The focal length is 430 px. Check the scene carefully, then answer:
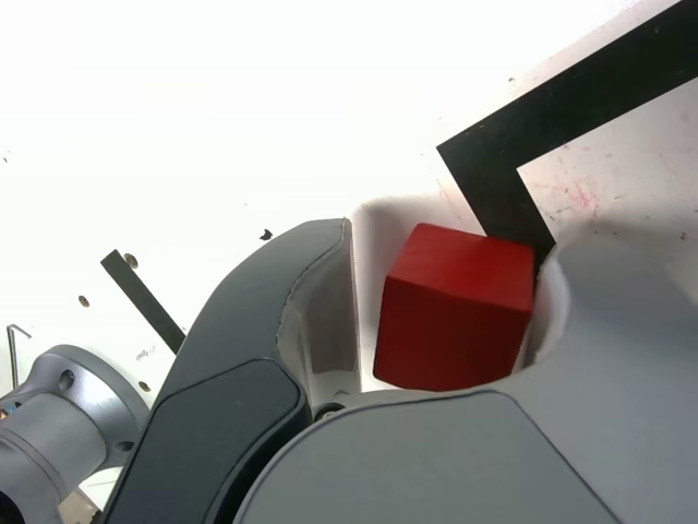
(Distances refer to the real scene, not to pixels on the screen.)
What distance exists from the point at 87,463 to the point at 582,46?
33.9 cm

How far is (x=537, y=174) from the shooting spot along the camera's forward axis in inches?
5.10

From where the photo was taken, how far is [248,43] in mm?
145

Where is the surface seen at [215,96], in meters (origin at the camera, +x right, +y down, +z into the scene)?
(-0.049, -0.063, 0.160)

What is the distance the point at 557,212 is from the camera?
0.132 meters

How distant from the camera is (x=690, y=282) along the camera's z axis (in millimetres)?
127

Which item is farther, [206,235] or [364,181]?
[206,235]

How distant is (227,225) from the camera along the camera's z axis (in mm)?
186

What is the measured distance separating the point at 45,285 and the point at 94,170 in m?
0.112

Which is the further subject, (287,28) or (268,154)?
(268,154)

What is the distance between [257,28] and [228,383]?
0.122 m

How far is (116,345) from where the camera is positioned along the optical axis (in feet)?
0.878

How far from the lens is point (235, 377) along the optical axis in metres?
0.073

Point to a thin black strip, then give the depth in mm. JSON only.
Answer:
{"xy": [143, 296], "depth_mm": 233}

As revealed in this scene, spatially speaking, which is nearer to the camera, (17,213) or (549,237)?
(549,237)

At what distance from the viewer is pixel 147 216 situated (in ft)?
0.667

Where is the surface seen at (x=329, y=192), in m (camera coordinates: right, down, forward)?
(-0.006, -0.026, 0.160)

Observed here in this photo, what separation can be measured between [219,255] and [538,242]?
13.4 cm

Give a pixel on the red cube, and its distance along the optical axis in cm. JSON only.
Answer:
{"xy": [455, 309], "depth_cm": 11.3}
